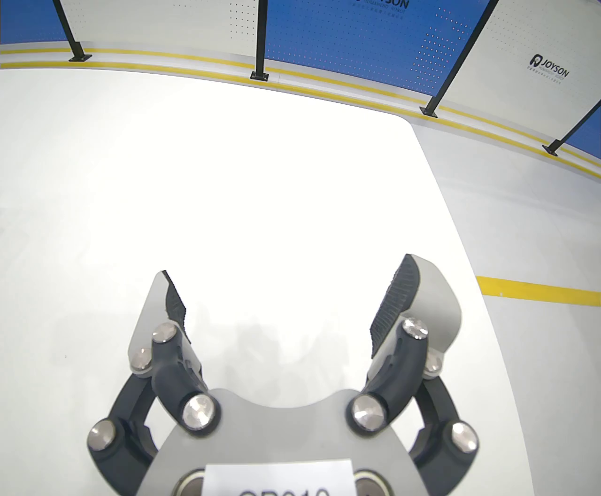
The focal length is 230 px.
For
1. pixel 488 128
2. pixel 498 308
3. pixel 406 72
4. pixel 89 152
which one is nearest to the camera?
pixel 89 152

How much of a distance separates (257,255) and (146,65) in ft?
6.349

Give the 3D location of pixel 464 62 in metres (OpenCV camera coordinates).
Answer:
(1.390, -1.405, 1.776)

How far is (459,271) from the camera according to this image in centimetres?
25.6

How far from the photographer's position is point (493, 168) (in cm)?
185.3

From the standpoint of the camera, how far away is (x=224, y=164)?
29.0 cm

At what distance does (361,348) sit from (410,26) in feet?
6.774

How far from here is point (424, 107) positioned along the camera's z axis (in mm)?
2118

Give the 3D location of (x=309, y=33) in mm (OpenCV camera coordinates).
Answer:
(97, -1288, 1440)

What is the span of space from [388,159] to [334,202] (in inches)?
5.72

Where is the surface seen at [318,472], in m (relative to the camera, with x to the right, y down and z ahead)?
(0.005, 0.050, 0.046)

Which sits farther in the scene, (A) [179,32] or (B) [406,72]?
(B) [406,72]

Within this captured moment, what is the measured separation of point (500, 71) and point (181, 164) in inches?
107.07

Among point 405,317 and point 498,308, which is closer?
point 405,317

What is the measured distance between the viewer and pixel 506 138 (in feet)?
7.093

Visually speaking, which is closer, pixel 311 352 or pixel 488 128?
pixel 311 352

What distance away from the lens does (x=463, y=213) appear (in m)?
1.460

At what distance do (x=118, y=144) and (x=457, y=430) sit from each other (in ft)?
1.253

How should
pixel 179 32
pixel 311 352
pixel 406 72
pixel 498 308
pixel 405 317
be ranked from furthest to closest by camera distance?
pixel 406 72 > pixel 179 32 > pixel 498 308 > pixel 311 352 > pixel 405 317

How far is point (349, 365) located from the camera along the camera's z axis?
7.19 inches

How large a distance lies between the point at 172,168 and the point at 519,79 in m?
2.866

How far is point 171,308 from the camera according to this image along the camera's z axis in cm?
9.4

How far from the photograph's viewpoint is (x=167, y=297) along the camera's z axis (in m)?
0.095
